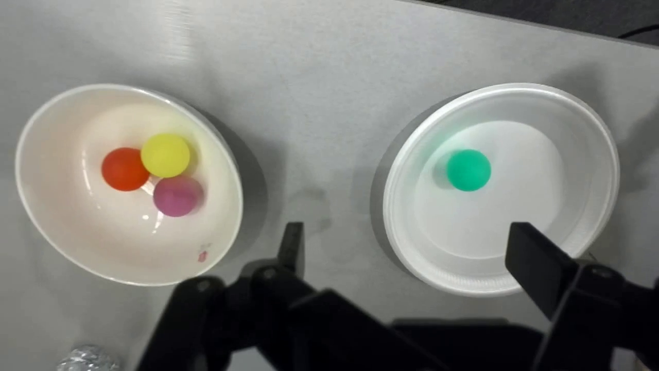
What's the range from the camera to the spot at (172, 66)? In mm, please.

Roughly 337 millimetres.

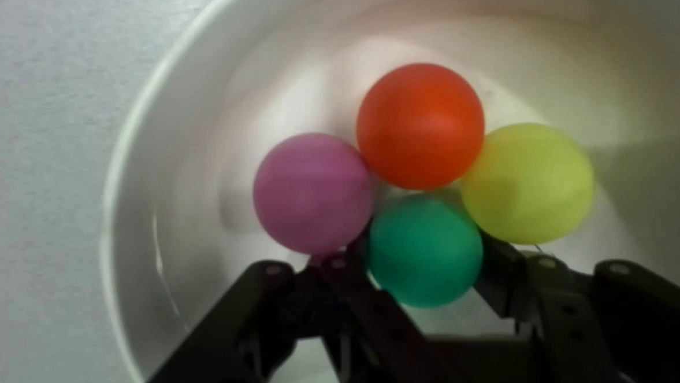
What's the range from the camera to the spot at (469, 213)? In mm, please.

Roughly 144 millimetres.

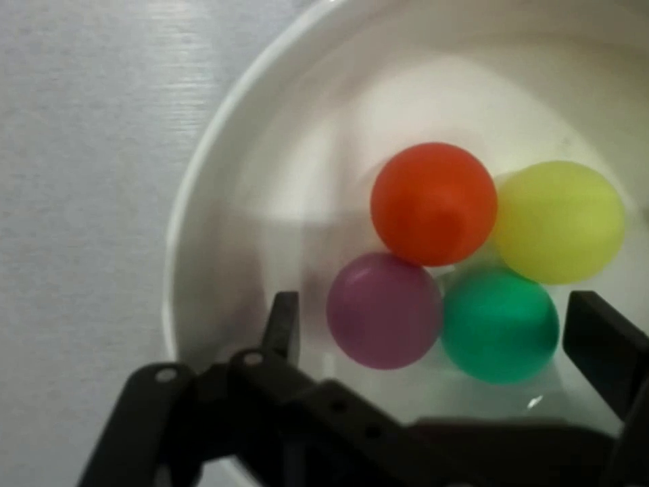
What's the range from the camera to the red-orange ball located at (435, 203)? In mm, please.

Roughly 145 millimetres.

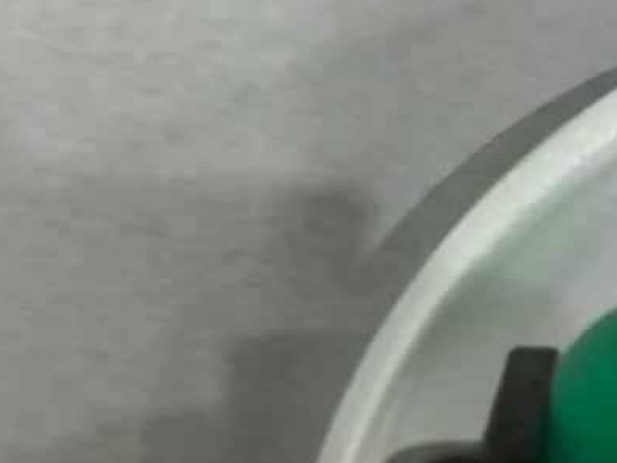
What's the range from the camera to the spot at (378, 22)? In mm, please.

Roughly 199 millimetres.

